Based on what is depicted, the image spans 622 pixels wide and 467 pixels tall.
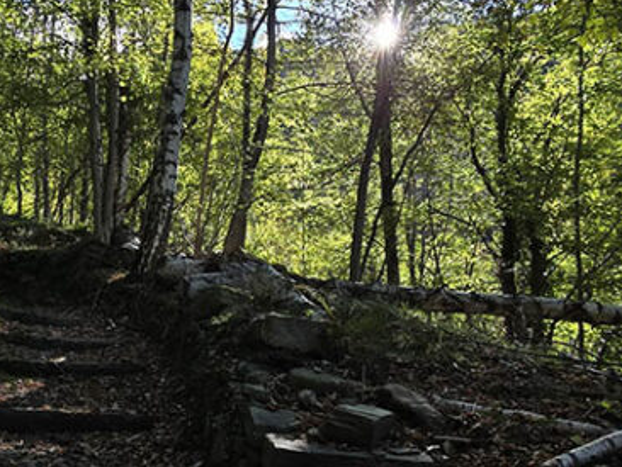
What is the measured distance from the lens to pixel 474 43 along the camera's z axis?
1415 cm

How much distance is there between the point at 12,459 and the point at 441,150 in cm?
1525

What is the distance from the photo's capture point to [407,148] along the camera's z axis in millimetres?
19974

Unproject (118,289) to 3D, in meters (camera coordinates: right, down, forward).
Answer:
(-3.28, 0.96, 10.55)

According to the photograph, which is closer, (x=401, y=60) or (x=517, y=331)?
(x=517, y=331)

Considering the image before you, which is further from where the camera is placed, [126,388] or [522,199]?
[522,199]

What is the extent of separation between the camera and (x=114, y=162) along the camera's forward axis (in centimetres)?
1478

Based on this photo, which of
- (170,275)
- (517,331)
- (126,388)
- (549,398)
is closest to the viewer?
(549,398)

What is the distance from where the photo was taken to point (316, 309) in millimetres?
6509

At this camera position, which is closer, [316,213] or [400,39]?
[400,39]

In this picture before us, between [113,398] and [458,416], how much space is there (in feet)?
12.0

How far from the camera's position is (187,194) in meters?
25.9

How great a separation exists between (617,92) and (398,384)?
37.2 ft

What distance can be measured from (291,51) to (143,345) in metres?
12.1

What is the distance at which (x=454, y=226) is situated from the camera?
21.2 meters

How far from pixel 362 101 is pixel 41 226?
955 cm

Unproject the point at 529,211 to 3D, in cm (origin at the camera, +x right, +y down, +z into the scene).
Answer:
(453, -41, 1380)

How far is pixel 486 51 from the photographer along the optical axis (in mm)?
14309

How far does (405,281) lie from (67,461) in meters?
28.1

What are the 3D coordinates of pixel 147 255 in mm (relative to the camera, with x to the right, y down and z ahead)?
(-2659, 373, 10118)

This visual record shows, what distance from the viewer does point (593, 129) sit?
48.7 feet

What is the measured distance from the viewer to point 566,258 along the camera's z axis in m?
15.5

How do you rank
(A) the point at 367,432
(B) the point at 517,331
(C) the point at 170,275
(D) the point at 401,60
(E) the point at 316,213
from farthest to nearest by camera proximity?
(E) the point at 316,213, (D) the point at 401,60, (B) the point at 517,331, (C) the point at 170,275, (A) the point at 367,432
